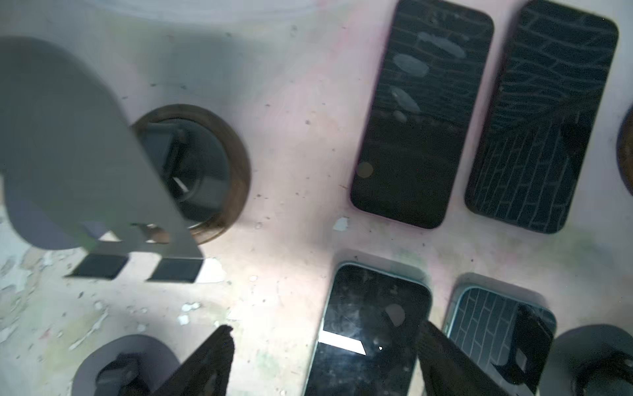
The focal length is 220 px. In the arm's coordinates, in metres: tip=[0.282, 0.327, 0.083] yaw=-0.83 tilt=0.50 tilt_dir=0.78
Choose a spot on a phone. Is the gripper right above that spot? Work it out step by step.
Phone: at (440, 37)
Spot straight below the gripper: (321, 284)
Error right in the image ≈ 0.084 m
Error up in the image ≈ 0.163 m
Image right, in the arm's axes = (cos(yaw), sin(yaw)) = (cos(-0.83), sin(-0.83)) = (0.675, -0.738)
Image up, in the arm's axes = (-sin(yaw), cos(yaw)) = (0.738, 0.675)
Move = error right · image right + error up · image up = 0.084 · (0.675, -0.738) + 0.163 · (0.738, 0.675) = (0.177, 0.048) m
Target = tip + move = (0.282, 0.327) + (0.177, 0.048) = (0.459, 0.375) m
Length of the move = √(0.177² + 0.048²) = 0.183 m
Lined up (within 0.02 m)? 0.183 ≥ 0.02, so no
